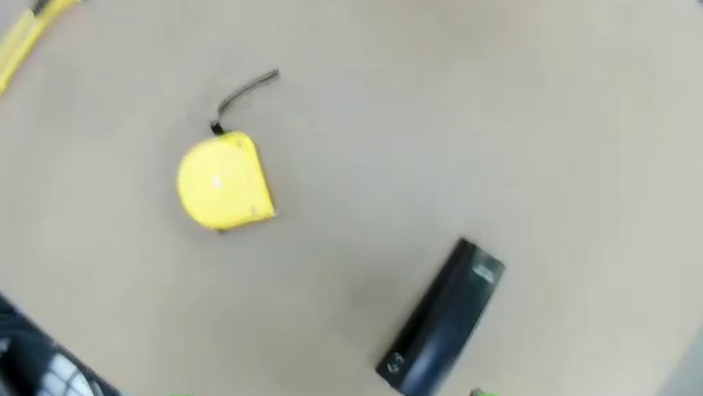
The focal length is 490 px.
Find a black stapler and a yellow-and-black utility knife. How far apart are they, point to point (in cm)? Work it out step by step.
Black stapler: pixel (439, 319), depth: about 32.2 cm
Yellow-and-black utility knife: pixel (23, 38), depth: about 30.7 cm
Gap across the image: about 37.8 cm
Depth gap = 32.2 - 30.7 = 1.5 cm
Straight-line distance = sqrt(gap across the image^2 + depth gap^2) = sqrt(37.8^2 + 1.5^2) = 37.8 cm
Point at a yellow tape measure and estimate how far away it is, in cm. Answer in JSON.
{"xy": [222, 181], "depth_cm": 31.9}
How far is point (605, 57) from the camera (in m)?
0.335
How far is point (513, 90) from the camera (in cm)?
33.8
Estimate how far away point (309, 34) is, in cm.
32.7
